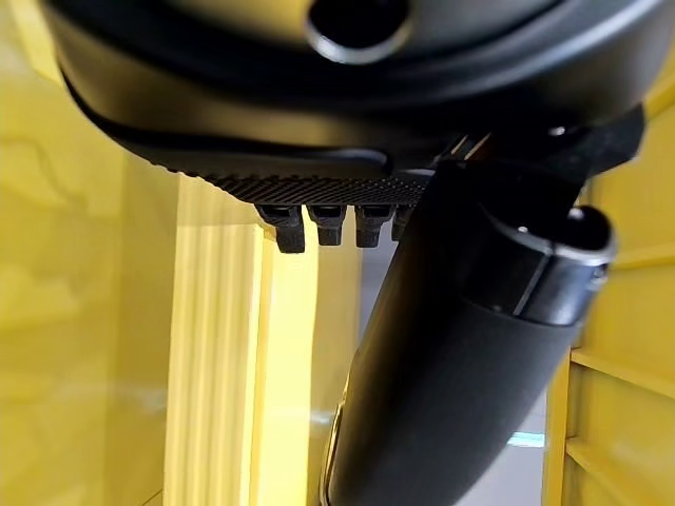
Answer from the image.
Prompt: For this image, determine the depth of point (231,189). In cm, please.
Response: 9.3cm

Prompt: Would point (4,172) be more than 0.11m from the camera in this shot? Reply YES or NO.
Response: YES

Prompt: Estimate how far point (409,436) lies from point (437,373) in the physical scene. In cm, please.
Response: 2.0cm

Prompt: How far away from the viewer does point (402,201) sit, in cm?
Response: 9.9cm

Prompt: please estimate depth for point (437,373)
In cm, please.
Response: 6.5cm

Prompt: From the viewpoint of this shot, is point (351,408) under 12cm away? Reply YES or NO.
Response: YES

